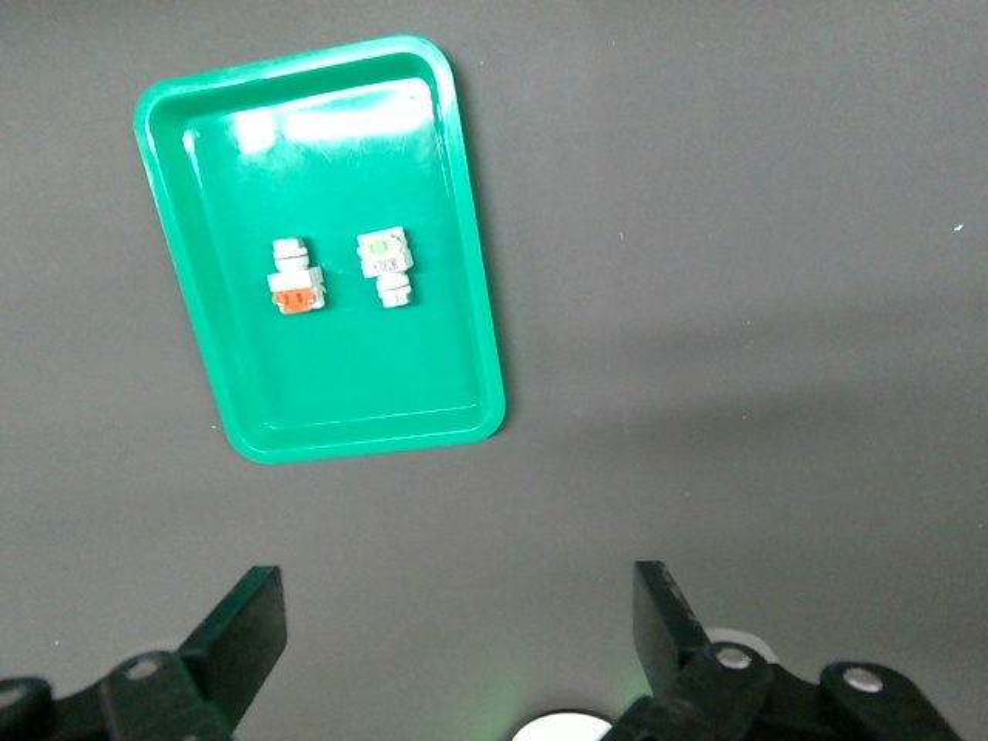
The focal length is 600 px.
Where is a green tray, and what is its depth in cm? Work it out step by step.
Position in the image: (334, 145)
Endpoints: (285, 58), (357, 453)
Span in pixels = sqrt((357 - 285)^2 + (453 - 58)^2) = 402 px
Actual span: about 33.0 cm
Distance from the camera = focal length * actual span / span in pixels = 600 * 33.0 / 402 = 49.3 cm
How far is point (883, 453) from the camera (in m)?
0.533
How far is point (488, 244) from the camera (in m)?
0.510
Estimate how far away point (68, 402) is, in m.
0.592
